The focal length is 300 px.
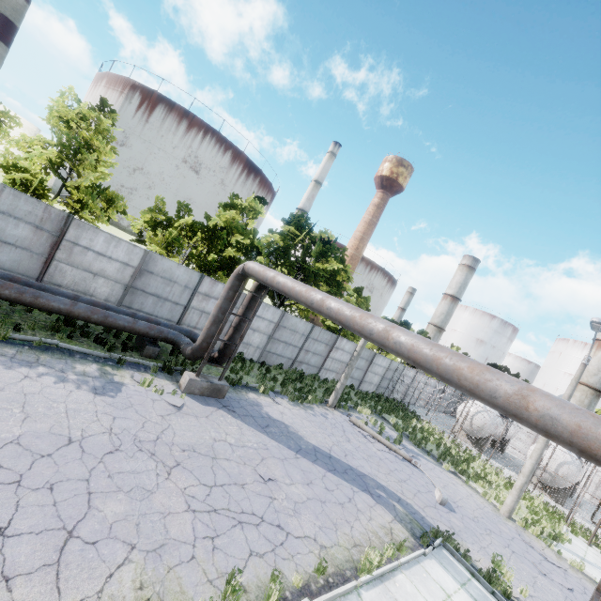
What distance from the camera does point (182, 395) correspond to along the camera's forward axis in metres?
10.4

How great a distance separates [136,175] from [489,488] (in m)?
78.7

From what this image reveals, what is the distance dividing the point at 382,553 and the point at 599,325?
1379cm

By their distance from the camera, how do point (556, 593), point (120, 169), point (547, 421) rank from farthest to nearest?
point (120, 169) > point (556, 593) > point (547, 421)

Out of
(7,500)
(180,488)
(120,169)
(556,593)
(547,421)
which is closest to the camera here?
(547,421)

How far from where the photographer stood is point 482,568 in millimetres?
9078

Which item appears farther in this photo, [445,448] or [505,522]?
[445,448]

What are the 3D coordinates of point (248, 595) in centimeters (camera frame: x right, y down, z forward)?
(-90, 509, 518)

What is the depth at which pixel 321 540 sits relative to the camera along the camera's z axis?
727 centimetres

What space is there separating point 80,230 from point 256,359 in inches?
452

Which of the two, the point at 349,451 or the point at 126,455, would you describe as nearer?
the point at 126,455

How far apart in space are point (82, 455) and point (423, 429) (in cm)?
2256

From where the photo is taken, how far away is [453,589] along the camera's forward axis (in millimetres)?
7926

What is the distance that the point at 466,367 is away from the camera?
4.85m

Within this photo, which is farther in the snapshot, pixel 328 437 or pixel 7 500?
pixel 328 437

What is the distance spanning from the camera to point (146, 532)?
535cm

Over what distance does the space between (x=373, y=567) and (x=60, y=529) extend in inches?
247

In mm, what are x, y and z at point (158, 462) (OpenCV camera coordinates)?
(-3347, 3811, 7070)

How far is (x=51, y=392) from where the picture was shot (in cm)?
752

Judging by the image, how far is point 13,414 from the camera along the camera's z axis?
20.8ft

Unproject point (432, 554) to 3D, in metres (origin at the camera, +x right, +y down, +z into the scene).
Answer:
(3.92, 7.55, 8.94)

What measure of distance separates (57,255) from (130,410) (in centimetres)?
758

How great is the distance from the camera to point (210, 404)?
11.0 m
